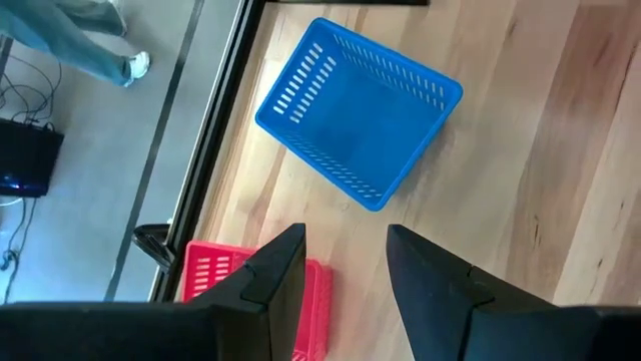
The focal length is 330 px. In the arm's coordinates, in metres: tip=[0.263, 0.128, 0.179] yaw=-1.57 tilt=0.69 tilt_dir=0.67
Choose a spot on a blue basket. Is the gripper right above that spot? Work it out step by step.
Blue basket: at (357, 106)
Spot straight below the gripper: (437, 240)
Error right in the image: about -0.069 m
Error up in the image: about 0.132 m
Image right, in the arm's axes = (cos(yaw), sin(yaw)) = (cos(-1.57), sin(-1.57)) = (0.001, -1.000)
Image up, in the arm's axes = (-sin(yaw), cos(yaw)) = (1.000, 0.001)
Move = error right * image right + error up * image up = -0.069 * (0.001, -1.000) + 0.132 * (1.000, 0.001) = (0.132, 0.069) m
Target = tip + move = (0.263, 0.128) + (0.132, 0.069) = (0.395, 0.197) m
Distance to move = sqrt(0.132^2 + 0.069^2) = 0.149 m
Lined up (within 0.02 m)? 0.149 >= 0.02, so no
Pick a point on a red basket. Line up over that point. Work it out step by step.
Red basket: at (214, 260)
Spot straight below the gripper: (437, 240)
Error right in the image: about -0.225 m
Error up in the image: about -0.021 m
Image right, in the arm's axes = (cos(yaw), sin(yaw)) = (cos(-1.57), sin(-1.57)) = (0.001, -1.000)
Image up, in the arm's axes = (-sin(yaw), cos(yaw)) = (1.000, 0.001)
Move = error right * image right + error up * image up = -0.225 * (0.001, -1.000) + (-0.021) * (1.000, 0.001) = (-0.021, 0.225) m
Target = tip + move = (0.263, 0.128) + (-0.021, 0.225) = (0.242, 0.353) m
Distance to move = sqrt((-0.021)^2 + 0.225^2) = 0.226 m
Lined up before moving (within 0.02 m)? 0.226 >= 0.02, so no
